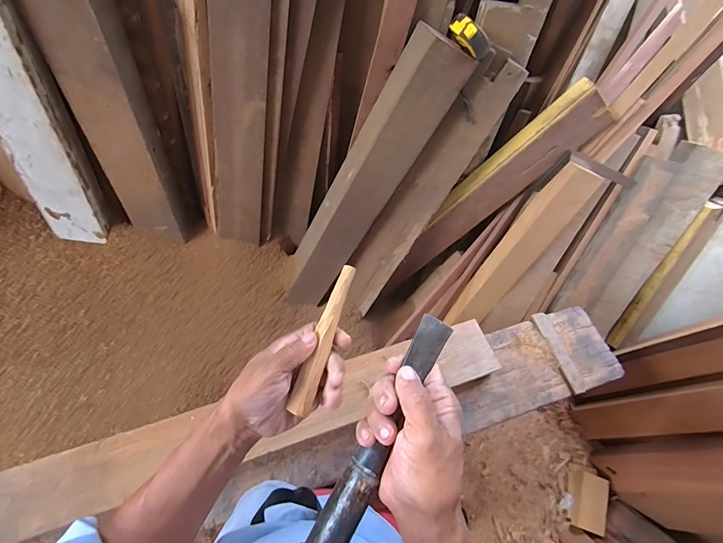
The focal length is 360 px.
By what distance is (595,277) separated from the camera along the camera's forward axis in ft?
3.709

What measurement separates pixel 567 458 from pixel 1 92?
1.747 m

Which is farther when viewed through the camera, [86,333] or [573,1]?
[86,333]

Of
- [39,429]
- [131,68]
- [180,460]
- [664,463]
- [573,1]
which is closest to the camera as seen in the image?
[180,460]

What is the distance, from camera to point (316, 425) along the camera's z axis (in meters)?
0.690

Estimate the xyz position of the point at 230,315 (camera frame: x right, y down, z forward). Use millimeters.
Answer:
(-364, 122, 992)

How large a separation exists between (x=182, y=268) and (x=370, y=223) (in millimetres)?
513

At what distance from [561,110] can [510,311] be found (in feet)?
2.003

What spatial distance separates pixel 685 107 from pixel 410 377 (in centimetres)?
124.2

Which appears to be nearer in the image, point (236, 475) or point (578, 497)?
point (236, 475)

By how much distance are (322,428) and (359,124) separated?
644 millimetres

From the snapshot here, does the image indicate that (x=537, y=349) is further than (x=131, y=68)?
Yes

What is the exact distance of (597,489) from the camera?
3.715ft

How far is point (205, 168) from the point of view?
835 millimetres

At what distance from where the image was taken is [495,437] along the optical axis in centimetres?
125.3

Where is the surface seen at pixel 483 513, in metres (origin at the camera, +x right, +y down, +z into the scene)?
(0.402, 0.791, 1.169)

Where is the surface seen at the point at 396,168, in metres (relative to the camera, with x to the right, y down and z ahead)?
(0.079, -0.232, 0.801)

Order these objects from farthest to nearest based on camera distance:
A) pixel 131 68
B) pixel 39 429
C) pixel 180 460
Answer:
1. pixel 39 429
2. pixel 131 68
3. pixel 180 460

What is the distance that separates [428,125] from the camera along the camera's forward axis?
74.2 centimetres

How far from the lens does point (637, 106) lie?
0.833 m

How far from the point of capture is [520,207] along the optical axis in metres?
1.020

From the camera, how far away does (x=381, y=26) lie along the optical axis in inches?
26.53

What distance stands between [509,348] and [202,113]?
2.796ft
